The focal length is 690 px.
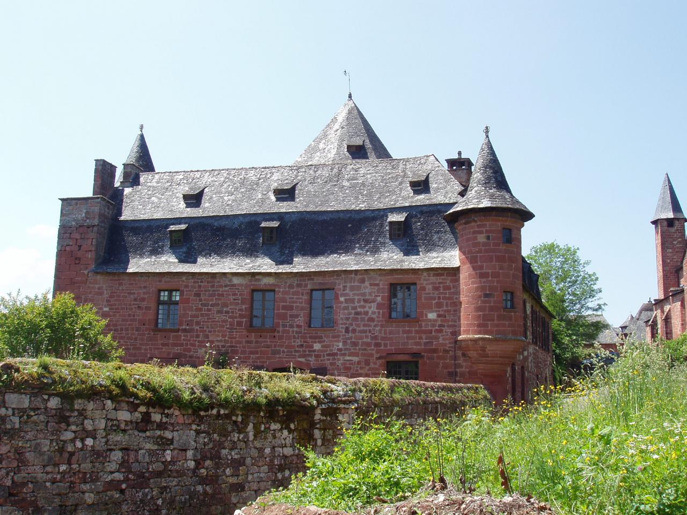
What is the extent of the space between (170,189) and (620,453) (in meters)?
21.6

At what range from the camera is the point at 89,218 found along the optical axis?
2338cm

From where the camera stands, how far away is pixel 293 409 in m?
9.72

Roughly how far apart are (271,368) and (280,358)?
403mm

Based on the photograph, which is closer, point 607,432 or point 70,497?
point 607,432

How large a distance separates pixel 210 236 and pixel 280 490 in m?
16.0

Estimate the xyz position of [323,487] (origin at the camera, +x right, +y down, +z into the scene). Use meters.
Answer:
(-0.20, 2.31, 6.93)

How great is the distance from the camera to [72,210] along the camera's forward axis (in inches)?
930

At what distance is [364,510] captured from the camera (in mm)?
6074

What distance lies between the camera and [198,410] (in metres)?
8.38

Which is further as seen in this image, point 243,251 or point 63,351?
point 243,251

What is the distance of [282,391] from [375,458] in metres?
2.28

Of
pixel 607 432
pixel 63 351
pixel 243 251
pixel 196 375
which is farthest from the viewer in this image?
pixel 243 251

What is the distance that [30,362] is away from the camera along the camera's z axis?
22.8ft

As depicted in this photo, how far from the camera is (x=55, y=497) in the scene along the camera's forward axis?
22.7 feet

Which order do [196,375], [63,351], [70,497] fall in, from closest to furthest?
[70,497] → [196,375] → [63,351]

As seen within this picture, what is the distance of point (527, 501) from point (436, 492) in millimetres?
852

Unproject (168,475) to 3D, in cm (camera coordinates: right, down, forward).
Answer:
(-201, 250, 792)

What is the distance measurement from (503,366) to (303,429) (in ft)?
34.6

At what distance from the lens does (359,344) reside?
20.5m

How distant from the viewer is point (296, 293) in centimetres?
2134

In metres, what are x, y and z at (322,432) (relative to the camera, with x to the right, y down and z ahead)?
(-0.31, 2.59, 10.18)

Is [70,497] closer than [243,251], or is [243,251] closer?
[70,497]
